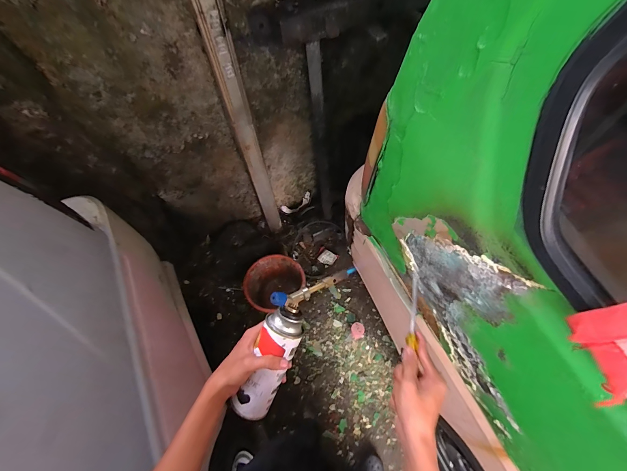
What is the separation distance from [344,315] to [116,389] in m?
1.031

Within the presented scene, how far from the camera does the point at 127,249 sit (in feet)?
2.637

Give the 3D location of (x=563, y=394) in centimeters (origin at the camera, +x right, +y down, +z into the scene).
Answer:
(29.5, 18.8, 34.3)

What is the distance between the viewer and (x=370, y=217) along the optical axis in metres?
0.678

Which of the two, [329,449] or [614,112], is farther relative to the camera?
[329,449]

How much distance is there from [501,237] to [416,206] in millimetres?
140

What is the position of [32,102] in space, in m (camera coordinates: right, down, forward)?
(-0.636, -0.300, 0.659)

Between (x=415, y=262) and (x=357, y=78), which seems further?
(x=357, y=78)

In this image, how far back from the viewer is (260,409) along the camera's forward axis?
46.5cm

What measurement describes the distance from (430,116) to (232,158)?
3.218ft

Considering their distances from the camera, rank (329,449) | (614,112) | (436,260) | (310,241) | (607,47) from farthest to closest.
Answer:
(310,241) > (329,449) > (614,112) > (436,260) > (607,47)

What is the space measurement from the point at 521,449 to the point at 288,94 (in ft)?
3.818

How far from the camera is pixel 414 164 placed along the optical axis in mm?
422

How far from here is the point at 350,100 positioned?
1.221m

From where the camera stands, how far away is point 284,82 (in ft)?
3.454

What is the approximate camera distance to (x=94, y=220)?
750mm

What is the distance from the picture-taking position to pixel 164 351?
744mm

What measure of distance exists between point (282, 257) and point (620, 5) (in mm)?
1295

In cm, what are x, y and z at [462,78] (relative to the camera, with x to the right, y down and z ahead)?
(15.9, -16.7, 31.1)

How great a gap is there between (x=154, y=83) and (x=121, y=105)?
0.397ft

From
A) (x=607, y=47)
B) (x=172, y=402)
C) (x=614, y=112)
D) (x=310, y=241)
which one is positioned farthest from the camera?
(x=310, y=241)

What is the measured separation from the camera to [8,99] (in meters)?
0.625

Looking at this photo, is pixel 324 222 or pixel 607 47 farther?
pixel 324 222
